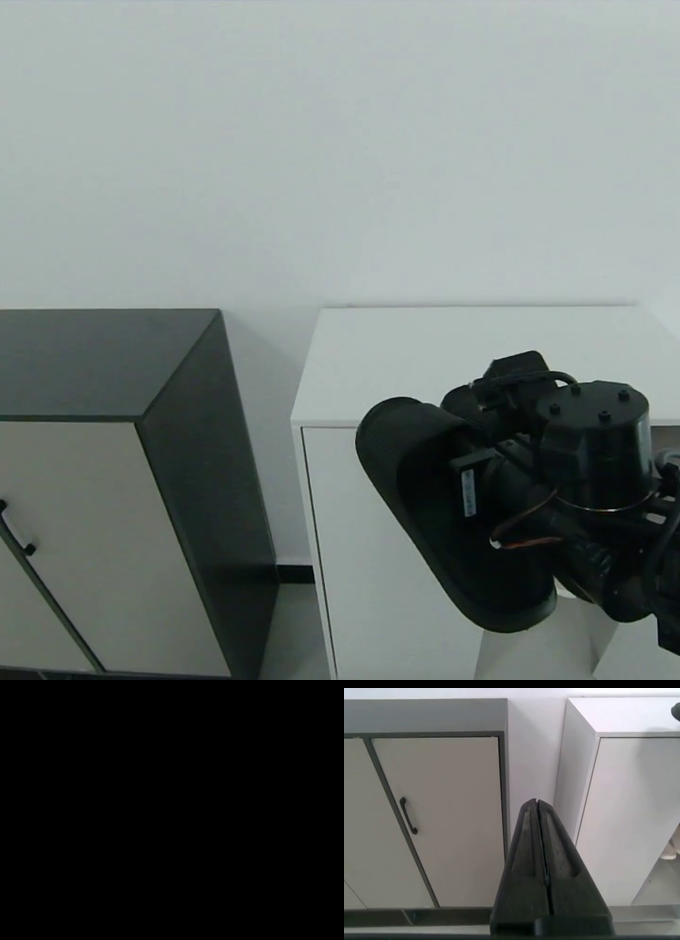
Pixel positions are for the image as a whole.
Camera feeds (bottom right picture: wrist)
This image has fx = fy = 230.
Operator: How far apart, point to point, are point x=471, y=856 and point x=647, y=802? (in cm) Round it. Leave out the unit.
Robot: 42
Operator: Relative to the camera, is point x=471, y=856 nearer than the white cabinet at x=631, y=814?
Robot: No
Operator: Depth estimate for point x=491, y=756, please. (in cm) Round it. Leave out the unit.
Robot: 42
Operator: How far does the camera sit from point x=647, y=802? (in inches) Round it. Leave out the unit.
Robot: 18
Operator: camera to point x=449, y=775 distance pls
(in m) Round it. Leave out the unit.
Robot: 0.44
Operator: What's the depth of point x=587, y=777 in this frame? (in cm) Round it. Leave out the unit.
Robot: 44
